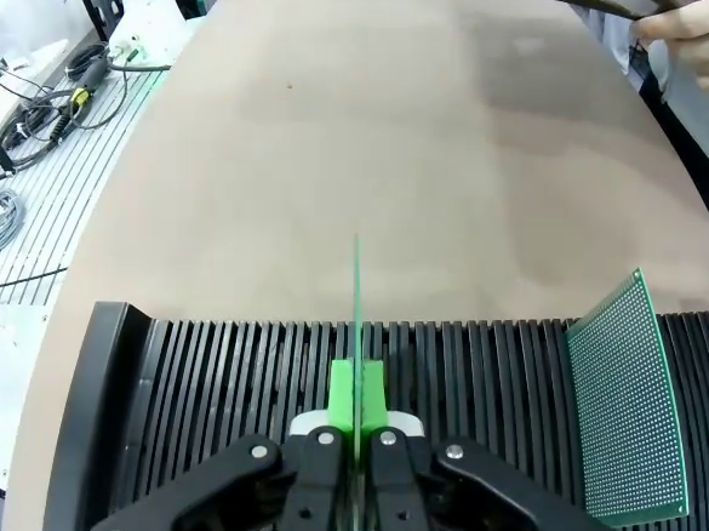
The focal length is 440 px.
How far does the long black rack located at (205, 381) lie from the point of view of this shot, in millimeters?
245
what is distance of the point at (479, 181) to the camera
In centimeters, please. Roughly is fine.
35
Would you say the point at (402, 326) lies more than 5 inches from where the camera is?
Yep.
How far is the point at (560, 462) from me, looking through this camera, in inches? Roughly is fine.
8
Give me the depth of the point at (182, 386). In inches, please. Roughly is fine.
10
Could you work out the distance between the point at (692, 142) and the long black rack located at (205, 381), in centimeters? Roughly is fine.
50
